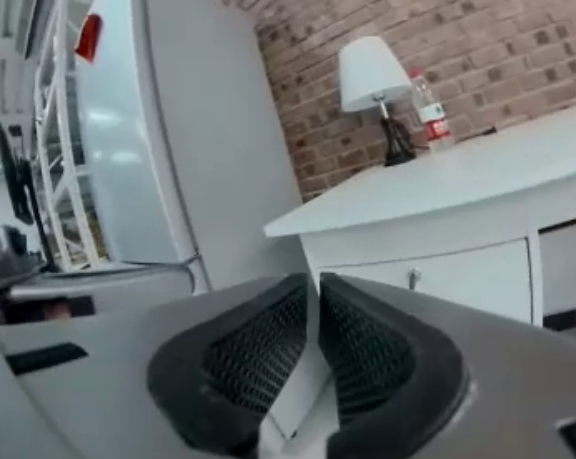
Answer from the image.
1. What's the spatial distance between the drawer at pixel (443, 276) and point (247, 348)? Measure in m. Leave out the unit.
0.318
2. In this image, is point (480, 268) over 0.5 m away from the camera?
no
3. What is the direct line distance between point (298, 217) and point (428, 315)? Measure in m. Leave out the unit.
0.306
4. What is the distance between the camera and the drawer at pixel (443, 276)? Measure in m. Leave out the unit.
0.309
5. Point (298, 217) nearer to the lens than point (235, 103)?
yes
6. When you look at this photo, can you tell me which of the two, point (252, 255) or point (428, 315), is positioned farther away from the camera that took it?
point (252, 255)
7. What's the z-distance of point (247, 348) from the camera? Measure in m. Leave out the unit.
0.078
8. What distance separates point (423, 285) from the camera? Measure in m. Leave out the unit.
0.328
